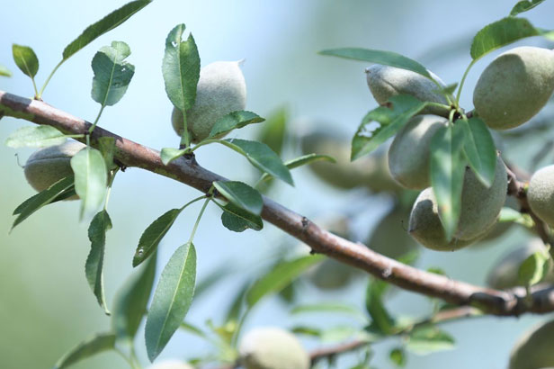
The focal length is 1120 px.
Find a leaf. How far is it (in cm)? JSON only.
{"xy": [171, 299], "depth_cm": 41.4}
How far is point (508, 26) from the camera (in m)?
0.391
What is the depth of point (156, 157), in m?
0.407
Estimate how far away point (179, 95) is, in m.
0.424
